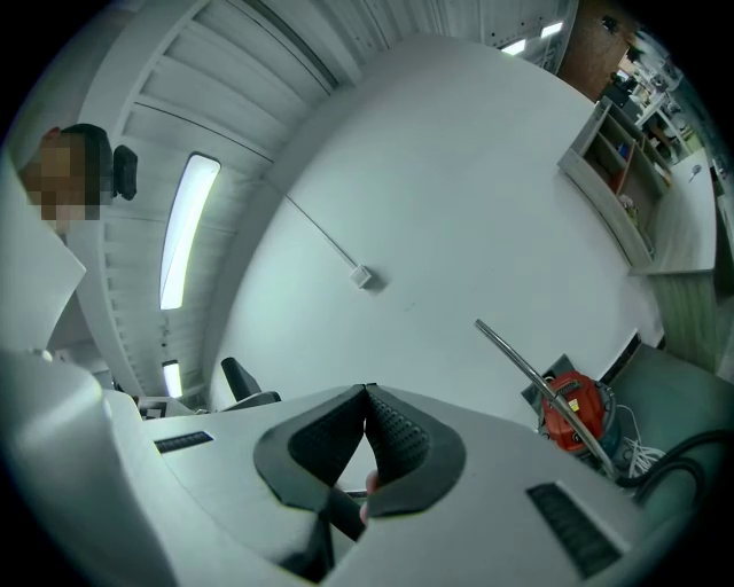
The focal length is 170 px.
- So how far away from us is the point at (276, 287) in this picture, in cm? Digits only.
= 114.0
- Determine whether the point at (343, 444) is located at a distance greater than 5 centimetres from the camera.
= Yep
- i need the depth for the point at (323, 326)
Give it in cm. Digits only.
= 98.8
